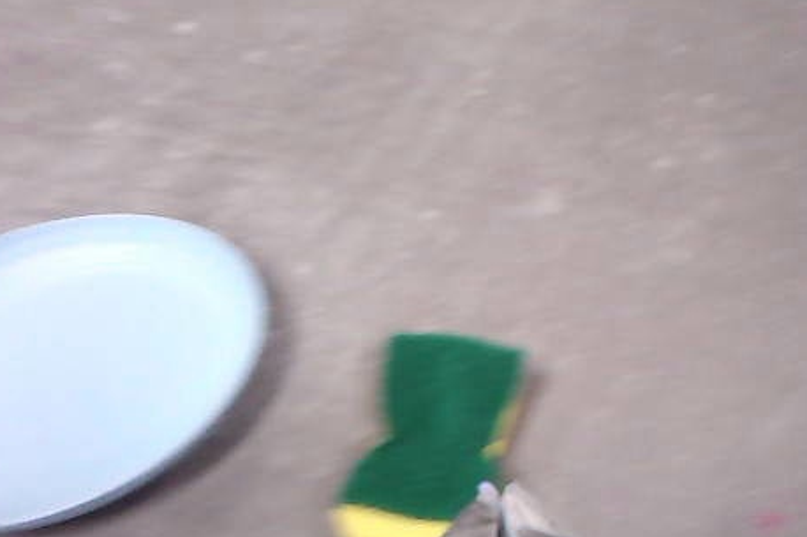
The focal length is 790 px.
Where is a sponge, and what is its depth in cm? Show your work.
Position in the image: (450, 386)
Edges: (389, 432), (497, 470)
Span in the image = √((497 − 389)² + (470 − 432)²) = 114 px
Physical span ≈ 5.3 cm
Depth = focal length × physical span / span in the image = 790 × 5.3 / 114 = 36.7 cm
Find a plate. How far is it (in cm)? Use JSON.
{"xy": [94, 338], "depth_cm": 42.0}
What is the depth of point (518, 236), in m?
0.485
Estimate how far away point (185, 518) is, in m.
0.357
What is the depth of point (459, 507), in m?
0.324
